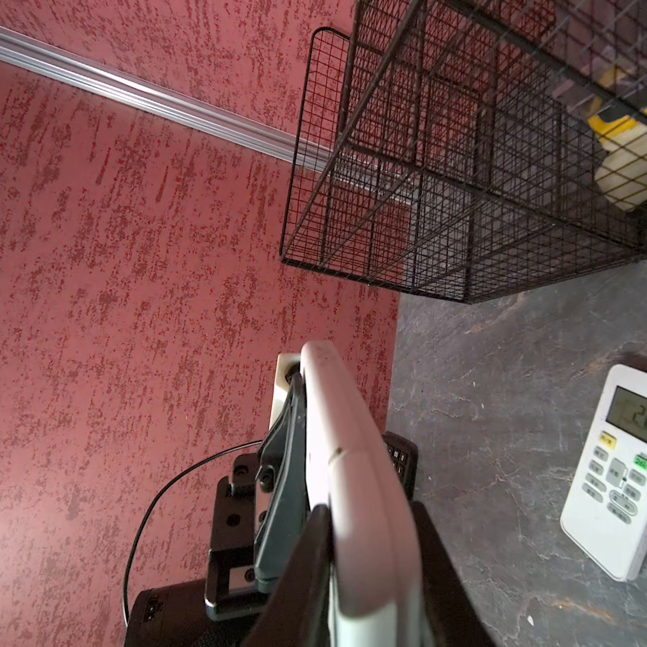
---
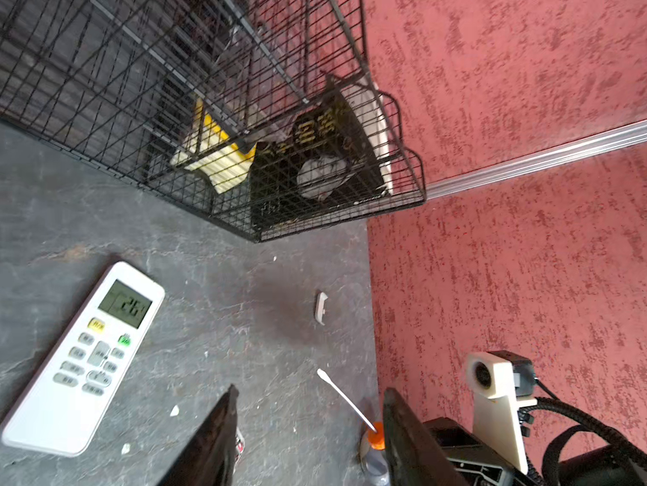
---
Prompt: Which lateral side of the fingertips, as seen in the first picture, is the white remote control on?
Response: Right.

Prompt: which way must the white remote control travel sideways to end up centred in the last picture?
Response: Right.

